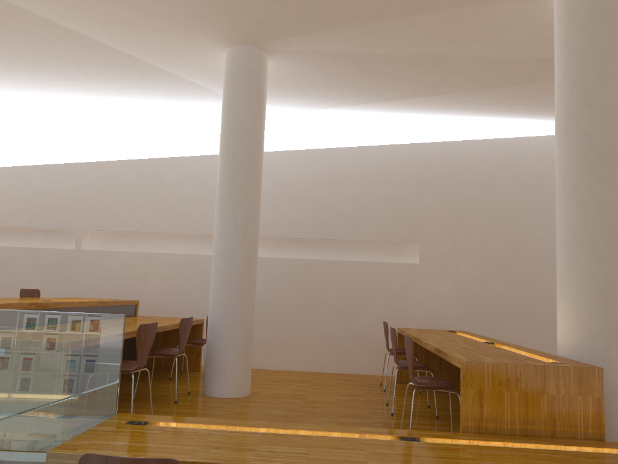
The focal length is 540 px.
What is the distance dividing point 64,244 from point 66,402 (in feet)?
16.8

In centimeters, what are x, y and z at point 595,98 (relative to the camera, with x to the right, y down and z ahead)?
(189, -88, 353)

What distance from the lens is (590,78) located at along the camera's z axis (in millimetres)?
3556

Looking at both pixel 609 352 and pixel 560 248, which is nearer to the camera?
pixel 609 352

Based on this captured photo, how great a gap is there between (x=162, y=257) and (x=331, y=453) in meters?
4.89

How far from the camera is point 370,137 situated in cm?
700

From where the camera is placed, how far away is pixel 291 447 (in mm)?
2464

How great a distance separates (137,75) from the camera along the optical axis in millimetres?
6071

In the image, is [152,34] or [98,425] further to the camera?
[152,34]

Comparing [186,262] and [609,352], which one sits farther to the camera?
[186,262]

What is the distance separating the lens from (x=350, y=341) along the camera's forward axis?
6.58 meters

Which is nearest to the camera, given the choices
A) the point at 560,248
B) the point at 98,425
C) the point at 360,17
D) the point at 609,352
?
the point at 98,425

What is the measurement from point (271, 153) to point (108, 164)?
7.07 feet

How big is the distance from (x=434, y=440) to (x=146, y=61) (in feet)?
15.7

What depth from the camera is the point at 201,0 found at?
14.4ft

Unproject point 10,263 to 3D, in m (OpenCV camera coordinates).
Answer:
(-3.86, 0.41, 6.92)

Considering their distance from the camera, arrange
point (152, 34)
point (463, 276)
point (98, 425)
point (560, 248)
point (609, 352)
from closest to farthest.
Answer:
point (98, 425) → point (609, 352) → point (560, 248) → point (152, 34) → point (463, 276)

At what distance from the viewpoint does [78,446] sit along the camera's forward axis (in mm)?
2344

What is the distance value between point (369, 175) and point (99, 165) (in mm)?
3522

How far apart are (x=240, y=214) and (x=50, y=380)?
2.30 meters

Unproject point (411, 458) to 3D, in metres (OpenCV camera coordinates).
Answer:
(0.46, 1.01, 2.39)

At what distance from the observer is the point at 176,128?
7.15m

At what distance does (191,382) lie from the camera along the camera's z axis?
5449mm
